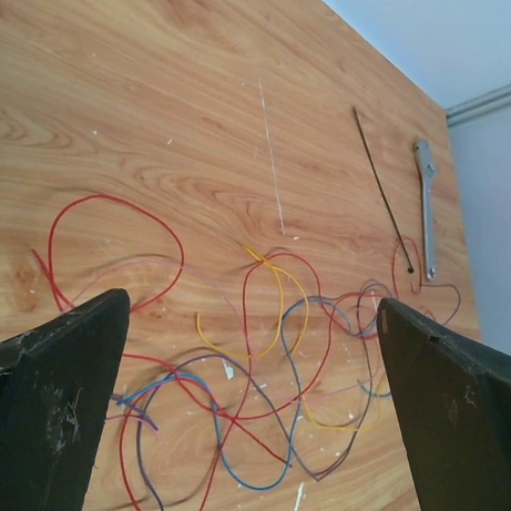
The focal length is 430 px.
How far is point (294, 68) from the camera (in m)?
0.506
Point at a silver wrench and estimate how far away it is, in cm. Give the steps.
Location: (421, 150)
Opposite edges: (423, 140), (436, 273)
Size in pixels = √((436 - 423)² + (273 - 140)²) = 134 px
True size ≈ 22.4 cm
Distance = focal length · true size / size in pixels = 430 · 22.4 / 134 = 71.9 cm
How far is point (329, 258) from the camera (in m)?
0.483
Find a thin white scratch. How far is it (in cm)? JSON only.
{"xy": [259, 78], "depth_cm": 45.5}
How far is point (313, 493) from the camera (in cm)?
39.1
